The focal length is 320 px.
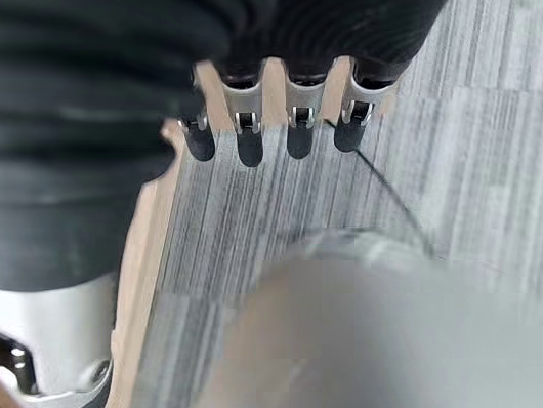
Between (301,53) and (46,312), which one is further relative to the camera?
(301,53)

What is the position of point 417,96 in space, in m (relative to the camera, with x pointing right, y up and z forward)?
(0.238, 0.175, 0.577)

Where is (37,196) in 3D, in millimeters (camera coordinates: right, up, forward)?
(-36, 1, 47)

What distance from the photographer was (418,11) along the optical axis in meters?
0.07

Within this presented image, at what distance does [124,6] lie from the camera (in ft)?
0.16

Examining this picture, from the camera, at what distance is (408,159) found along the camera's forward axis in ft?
1.85

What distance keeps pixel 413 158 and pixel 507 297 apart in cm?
25.3

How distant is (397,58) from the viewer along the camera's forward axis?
3.56 inches

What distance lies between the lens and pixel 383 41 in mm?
80

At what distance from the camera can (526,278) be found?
515 millimetres

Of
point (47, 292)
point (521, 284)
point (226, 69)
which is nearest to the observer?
point (47, 292)

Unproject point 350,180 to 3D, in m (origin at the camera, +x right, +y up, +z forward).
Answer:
(0.134, 0.038, 0.574)

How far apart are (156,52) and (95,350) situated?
0.07 meters

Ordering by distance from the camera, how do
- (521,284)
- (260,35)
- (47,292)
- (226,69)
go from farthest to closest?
(521,284), (226,69), (260,35), (47,292)

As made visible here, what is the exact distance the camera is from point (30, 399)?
66 millimetres

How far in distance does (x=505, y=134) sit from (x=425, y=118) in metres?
0.12

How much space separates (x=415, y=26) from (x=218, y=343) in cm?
58.6

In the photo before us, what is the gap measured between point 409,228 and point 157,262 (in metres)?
0.45

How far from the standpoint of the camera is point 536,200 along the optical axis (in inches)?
20.88

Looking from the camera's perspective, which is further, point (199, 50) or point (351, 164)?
point (351, 164)

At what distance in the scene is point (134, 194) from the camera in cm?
6.2

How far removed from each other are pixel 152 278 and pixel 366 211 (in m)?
0.41

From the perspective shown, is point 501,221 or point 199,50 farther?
point 501,221
